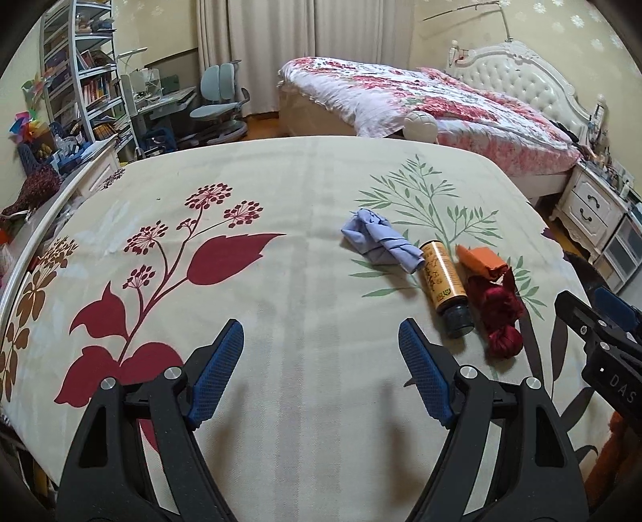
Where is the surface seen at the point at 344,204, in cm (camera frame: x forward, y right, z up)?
(24.1, 2.2, 5.5)

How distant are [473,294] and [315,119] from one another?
121.3 centimetres

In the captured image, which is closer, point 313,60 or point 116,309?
point 116,309

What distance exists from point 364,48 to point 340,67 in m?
1.179

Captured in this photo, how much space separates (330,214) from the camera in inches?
9.02

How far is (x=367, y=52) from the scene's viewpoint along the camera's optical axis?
2.159m

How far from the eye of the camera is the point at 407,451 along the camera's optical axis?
99mm

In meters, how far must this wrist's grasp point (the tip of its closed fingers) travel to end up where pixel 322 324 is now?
0.025

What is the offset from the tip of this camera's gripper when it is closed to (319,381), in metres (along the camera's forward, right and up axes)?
(-0.001, -0.001, -0.035)

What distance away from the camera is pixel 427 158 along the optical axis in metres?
0.326

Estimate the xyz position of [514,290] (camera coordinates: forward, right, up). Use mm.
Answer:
(129, 130, -21)

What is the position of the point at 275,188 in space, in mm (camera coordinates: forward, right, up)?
(263, -51, 78)

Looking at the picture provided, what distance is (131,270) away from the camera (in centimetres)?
18.5

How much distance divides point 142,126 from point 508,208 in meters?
2.227

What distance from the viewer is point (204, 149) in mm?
367

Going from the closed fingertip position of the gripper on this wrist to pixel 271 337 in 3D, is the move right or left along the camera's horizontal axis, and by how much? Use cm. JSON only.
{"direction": "left", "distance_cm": 3.2}

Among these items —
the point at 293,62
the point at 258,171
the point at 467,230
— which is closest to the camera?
the point at 467,230

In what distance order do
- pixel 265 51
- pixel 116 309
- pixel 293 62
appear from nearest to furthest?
pixel 116 309
pixel 293 62
pixel 265 51

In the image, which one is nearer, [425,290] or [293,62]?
[425,290]

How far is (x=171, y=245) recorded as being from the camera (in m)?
0.205

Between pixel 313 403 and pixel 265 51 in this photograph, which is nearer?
pixel 313 403

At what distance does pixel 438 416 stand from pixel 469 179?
0.330 m

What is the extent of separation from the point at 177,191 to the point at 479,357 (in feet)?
1.182

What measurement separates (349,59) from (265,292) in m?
3.125

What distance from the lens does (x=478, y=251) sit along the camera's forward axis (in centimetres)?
16.4

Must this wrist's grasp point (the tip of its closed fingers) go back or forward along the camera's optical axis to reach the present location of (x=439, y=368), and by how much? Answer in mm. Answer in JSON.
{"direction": "back", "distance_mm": 55}

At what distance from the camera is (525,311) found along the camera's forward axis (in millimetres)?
153
